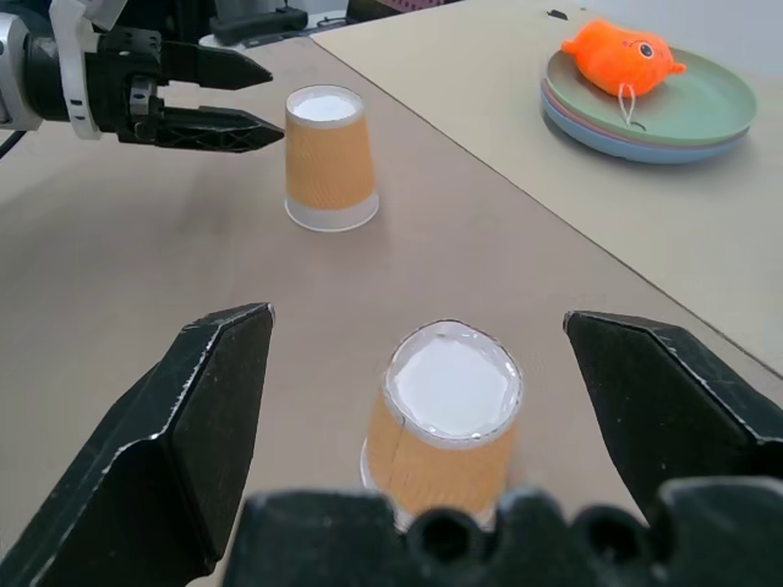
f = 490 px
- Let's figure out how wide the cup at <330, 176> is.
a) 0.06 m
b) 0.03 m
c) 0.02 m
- a
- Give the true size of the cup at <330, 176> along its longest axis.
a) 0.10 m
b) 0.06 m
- a
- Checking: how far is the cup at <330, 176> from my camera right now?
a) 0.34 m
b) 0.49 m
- a
